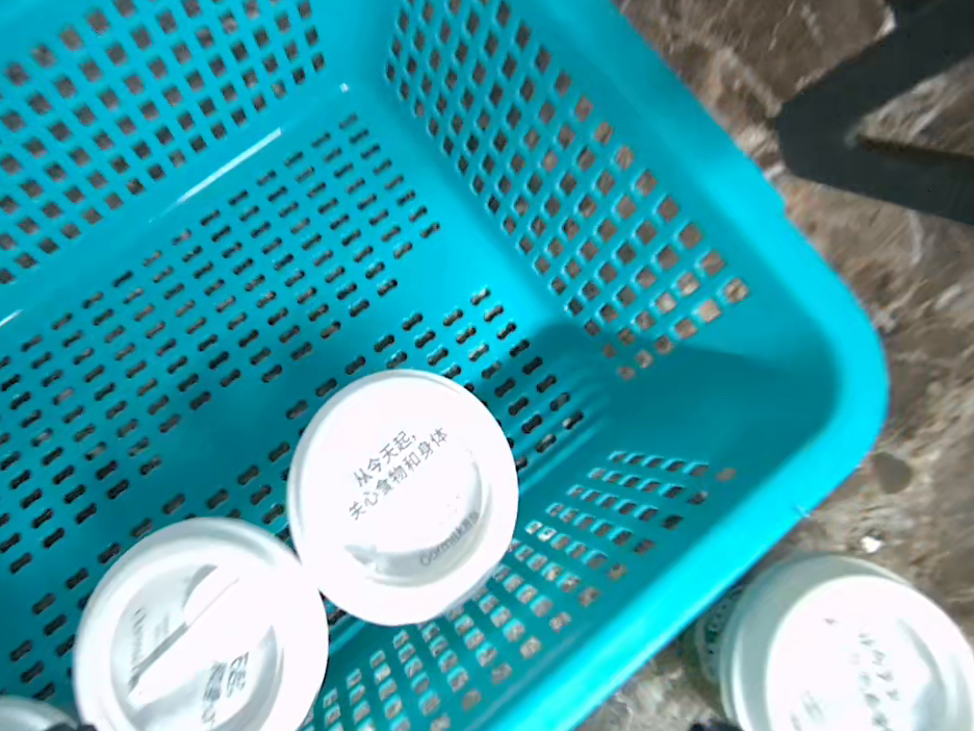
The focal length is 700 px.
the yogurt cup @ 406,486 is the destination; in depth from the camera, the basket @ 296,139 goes closer
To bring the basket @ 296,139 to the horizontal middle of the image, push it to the right.
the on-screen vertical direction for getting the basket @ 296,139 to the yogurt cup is down
